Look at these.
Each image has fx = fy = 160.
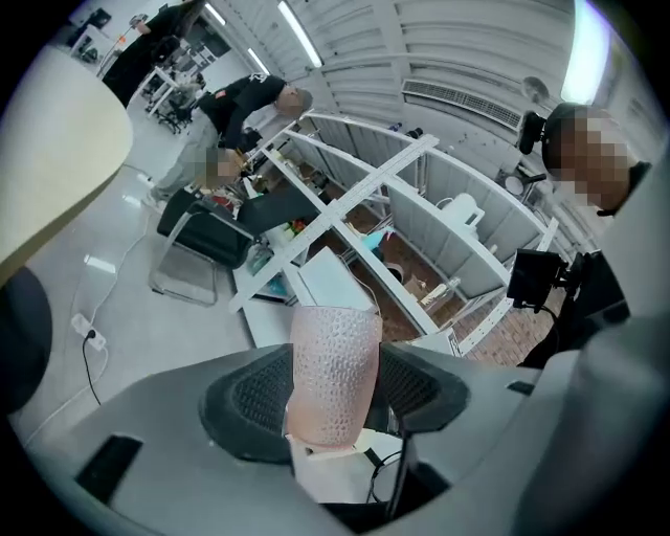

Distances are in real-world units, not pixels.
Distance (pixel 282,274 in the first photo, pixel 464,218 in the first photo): 1633mm
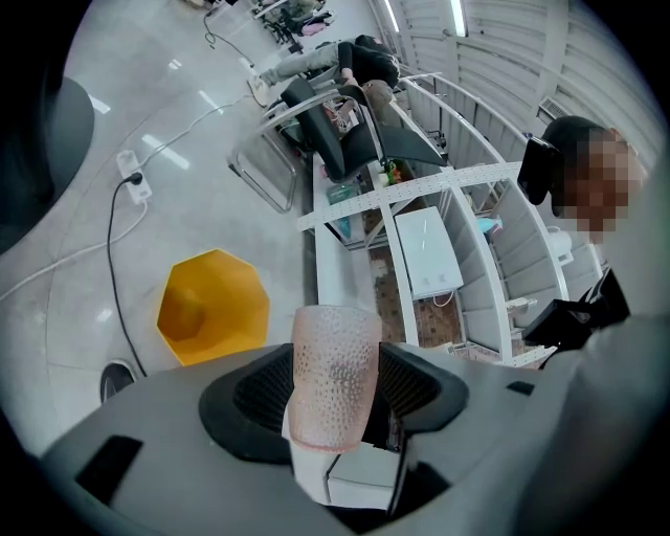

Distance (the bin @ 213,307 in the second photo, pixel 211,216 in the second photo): 341mm
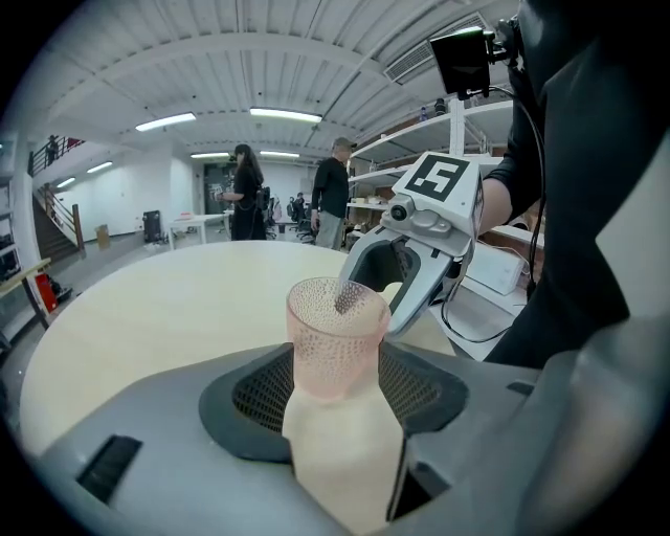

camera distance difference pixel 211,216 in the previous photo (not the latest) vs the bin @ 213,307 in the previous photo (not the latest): 93mm
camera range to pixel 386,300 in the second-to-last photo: 1282mm
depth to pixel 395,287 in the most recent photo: 425mm
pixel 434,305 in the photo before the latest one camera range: 1121mm
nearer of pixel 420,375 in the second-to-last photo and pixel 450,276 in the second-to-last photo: pixel 420,375 in the second-to-last photo
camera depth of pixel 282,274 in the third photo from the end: 1653mm
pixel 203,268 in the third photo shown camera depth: 420mm
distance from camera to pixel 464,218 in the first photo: 714mm
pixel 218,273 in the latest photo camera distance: 401mm
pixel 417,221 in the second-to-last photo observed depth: 793mm
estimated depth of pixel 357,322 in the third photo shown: 139mm
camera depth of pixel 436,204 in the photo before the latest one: 1126mm
